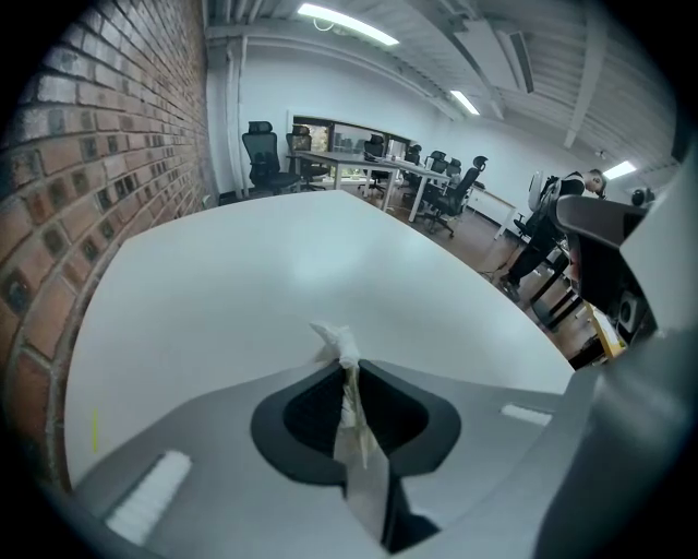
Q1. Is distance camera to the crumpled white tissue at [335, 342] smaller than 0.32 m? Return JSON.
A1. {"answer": true}

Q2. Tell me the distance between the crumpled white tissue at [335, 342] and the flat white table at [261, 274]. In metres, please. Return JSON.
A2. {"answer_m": 0.11}

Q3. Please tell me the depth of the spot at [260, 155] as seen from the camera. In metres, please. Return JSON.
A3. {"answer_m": 1.65}

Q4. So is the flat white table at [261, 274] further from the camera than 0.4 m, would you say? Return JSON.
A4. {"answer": false}

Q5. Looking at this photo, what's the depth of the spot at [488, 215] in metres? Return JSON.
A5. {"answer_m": 3.35}

